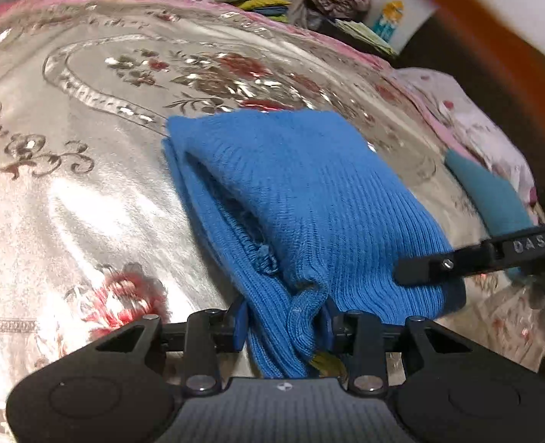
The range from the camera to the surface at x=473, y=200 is 46 centimetres.
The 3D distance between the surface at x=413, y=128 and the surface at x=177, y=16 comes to 66 centimetres.
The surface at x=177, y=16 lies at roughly 53 centimetres from the camera.
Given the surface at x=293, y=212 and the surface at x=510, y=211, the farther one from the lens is the surface at x=510, y=211.
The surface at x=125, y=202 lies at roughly 17 centimetres from the camera.
